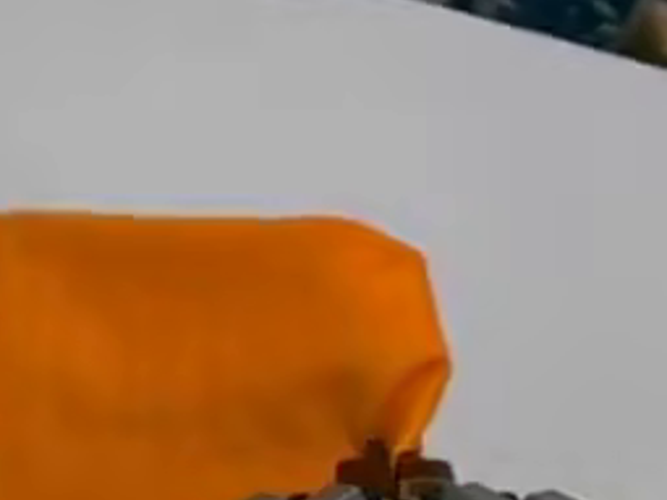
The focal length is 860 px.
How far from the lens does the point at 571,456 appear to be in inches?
16.54

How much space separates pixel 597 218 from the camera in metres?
0.542

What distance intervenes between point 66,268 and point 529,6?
5.594 feet

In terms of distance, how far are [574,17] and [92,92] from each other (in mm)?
1550

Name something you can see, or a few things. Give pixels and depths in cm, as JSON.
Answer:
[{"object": "T-shirt", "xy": [82, 404], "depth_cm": 29.1}]

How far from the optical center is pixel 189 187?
0.449 m

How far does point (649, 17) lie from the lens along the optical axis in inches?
73.97

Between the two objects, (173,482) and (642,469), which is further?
(642,469)

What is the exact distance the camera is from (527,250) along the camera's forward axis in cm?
50.2

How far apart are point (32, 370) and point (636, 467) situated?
298 millimetres

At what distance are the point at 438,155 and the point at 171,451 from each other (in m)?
0.295

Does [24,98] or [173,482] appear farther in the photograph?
[24,98]

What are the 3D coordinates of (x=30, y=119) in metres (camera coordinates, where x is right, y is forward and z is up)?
(-0.155, 0.443, 0.067)

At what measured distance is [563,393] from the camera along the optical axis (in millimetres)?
444

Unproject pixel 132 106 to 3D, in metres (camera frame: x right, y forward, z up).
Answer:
(-0.110, 0.473, 0.078)

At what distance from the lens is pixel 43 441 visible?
28.5 cm

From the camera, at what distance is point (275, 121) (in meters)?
0.500

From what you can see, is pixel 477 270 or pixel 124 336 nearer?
pixel 124 336
